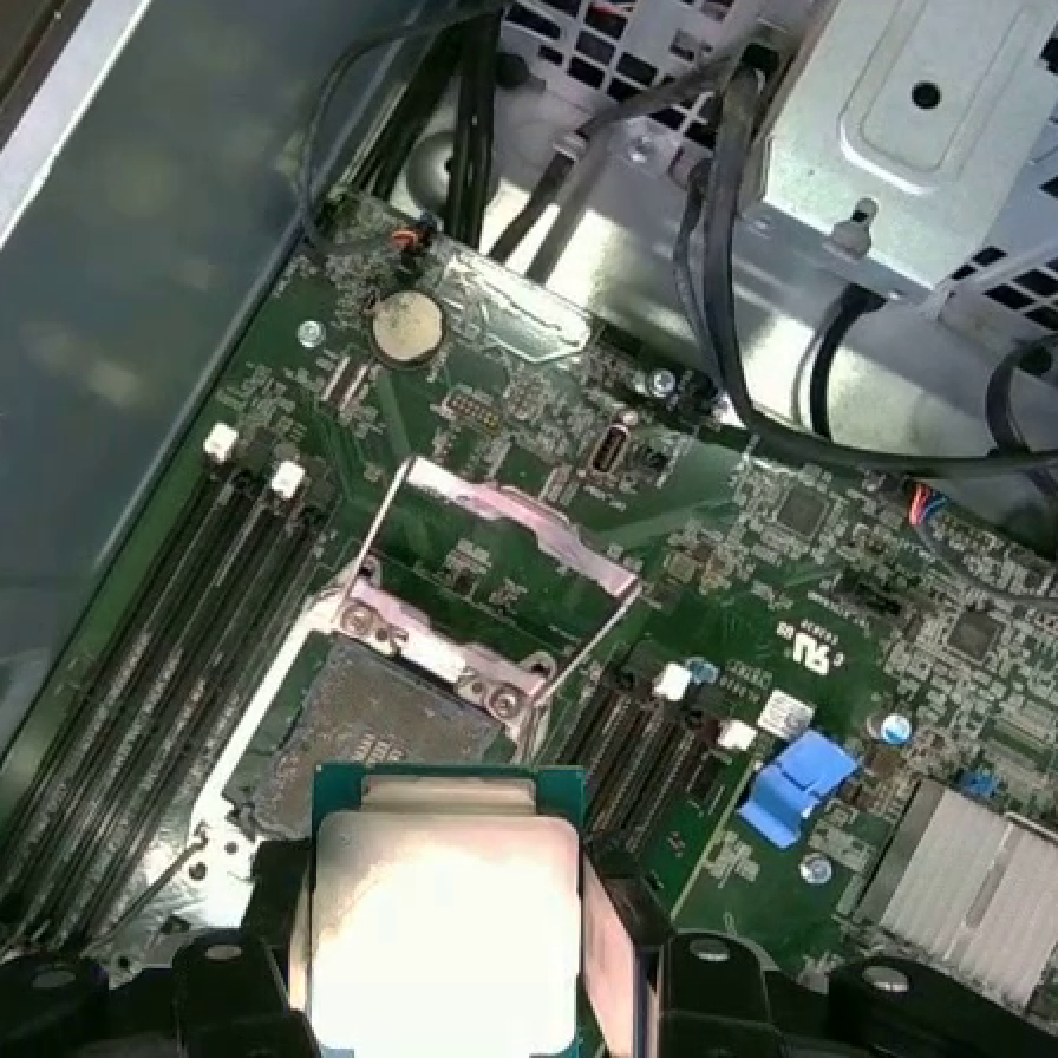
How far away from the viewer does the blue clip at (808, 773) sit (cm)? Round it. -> 25 centimetres
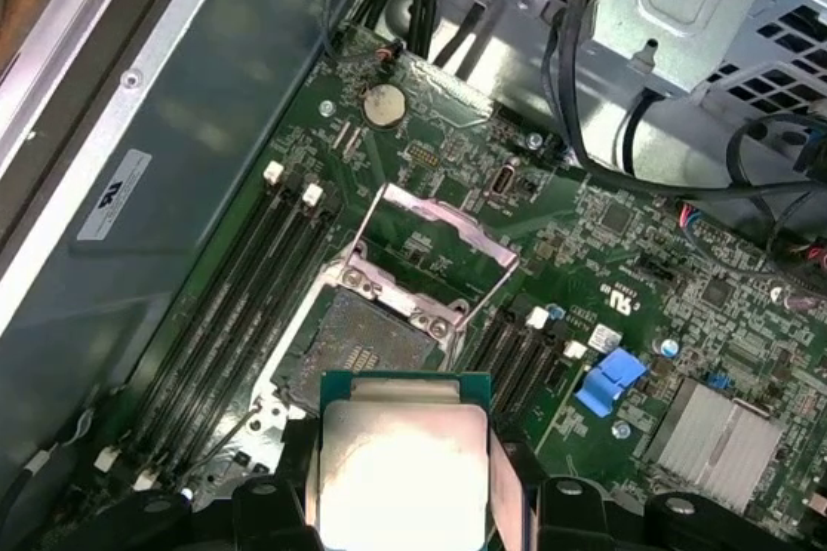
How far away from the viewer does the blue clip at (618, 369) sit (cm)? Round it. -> 27 centimetres
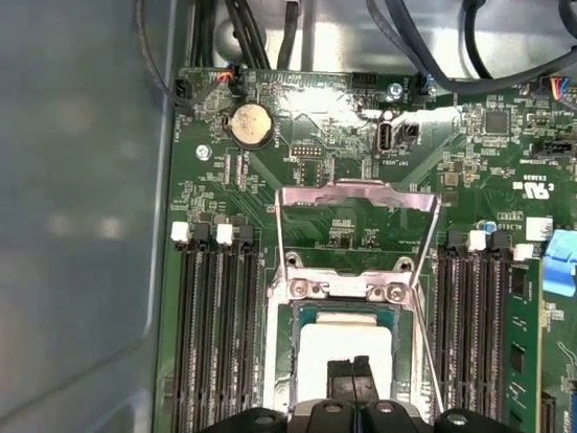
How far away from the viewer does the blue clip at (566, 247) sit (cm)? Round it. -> 20 centimetres
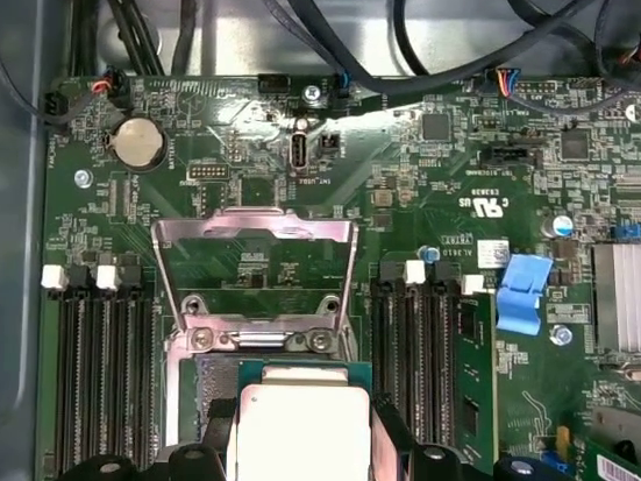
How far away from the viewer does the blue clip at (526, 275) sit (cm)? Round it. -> 18 centimetres
